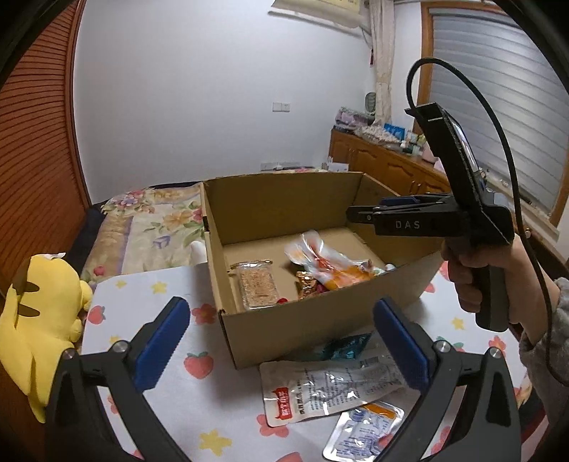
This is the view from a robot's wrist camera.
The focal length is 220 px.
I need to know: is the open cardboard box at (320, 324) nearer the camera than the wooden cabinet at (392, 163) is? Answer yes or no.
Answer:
yes
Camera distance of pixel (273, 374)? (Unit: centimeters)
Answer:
approx. 19.8 centimetres
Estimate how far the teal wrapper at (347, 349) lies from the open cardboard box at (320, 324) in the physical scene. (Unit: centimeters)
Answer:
approx. 6.3 centimetres
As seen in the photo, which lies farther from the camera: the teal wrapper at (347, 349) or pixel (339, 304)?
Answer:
the teal wrapper at (347, 349)
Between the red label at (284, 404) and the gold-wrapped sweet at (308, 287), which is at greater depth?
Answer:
the gold-wrapped sweet
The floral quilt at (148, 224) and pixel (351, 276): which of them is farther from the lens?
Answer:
the floral quilt at (148, 224)
